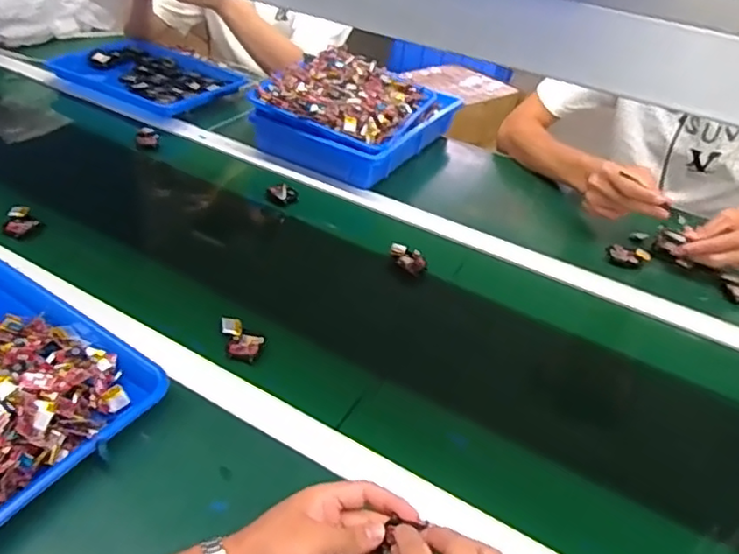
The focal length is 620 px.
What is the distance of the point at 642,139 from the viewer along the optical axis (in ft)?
3.557

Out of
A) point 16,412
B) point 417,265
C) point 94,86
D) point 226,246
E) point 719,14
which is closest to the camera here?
point 719,14

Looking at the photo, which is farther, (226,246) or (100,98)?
(226,246)

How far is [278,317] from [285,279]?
3.89 inches

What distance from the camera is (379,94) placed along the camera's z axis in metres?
1.049

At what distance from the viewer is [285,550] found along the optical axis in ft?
1.350

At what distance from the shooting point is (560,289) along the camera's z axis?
117.8 cm

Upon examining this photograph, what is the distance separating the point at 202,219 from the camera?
1.567m

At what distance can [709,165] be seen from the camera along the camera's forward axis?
3.438ft

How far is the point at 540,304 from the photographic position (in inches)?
46.82

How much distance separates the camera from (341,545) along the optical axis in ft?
1.396

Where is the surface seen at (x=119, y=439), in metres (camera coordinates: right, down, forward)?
(-0.217, 0.141, 0.510)

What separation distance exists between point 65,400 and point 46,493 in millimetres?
87

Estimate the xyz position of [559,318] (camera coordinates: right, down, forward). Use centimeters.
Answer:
(34.2, 7.7, 117.7)

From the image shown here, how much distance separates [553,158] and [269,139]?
46.3 centimetres

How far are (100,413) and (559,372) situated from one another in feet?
2.887

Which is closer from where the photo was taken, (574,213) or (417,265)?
(417,265)

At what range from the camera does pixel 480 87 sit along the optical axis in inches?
100.45

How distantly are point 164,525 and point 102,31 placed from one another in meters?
1.194

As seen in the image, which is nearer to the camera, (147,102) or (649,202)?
(649,202)

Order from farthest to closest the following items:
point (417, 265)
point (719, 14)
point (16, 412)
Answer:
point (417, 265)
point (16, 412)
point (719, 14)

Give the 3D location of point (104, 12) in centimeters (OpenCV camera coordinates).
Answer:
(-59.6, -59.5, 134.8)

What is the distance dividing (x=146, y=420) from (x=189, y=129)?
0.614 meters
